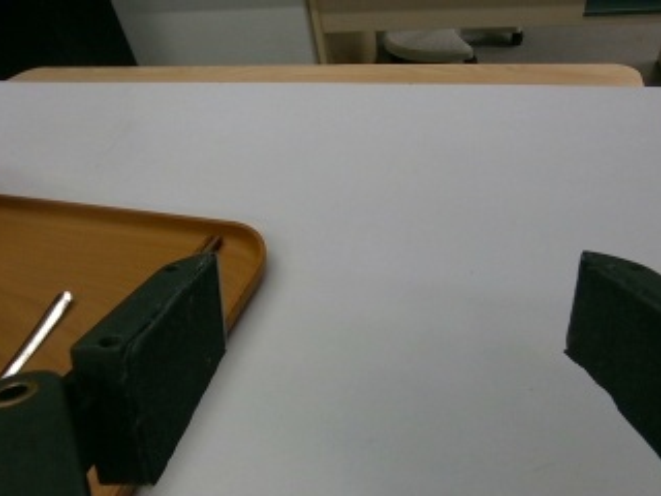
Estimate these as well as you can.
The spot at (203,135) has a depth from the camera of 39cm.
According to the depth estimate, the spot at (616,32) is 181cm from the camera.
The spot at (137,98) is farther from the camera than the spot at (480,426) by 31cm.
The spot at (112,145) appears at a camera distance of 40cm.
